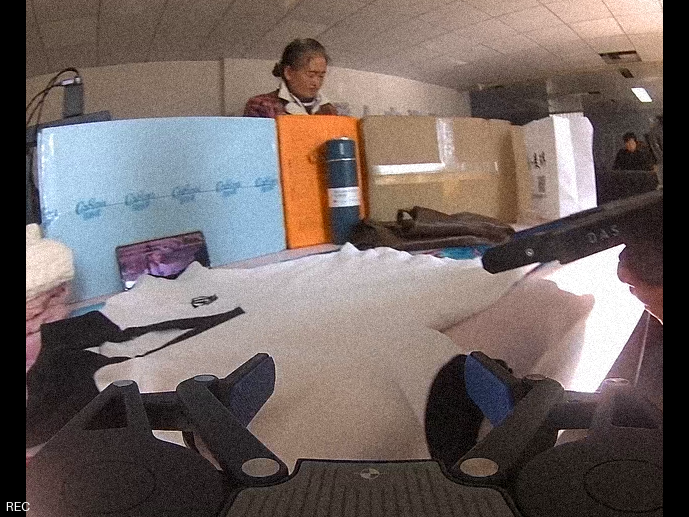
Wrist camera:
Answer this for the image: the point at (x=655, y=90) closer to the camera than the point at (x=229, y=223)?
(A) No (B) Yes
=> A
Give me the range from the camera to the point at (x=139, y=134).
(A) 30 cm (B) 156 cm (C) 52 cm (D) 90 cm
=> C
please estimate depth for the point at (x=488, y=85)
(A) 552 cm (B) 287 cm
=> A
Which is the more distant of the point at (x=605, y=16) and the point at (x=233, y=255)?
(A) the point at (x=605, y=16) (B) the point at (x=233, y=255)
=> A
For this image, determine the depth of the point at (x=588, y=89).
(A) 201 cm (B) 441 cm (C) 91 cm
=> B
